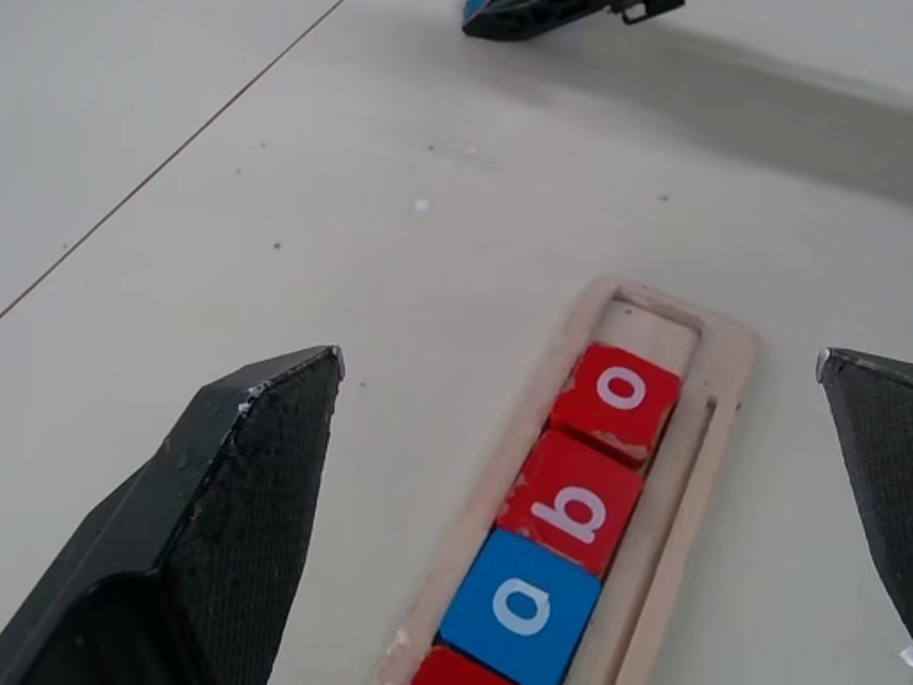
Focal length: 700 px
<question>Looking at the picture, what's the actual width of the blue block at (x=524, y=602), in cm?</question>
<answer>3.0 cm</answer>
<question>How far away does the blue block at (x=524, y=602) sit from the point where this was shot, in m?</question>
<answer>0.170 m</answer>
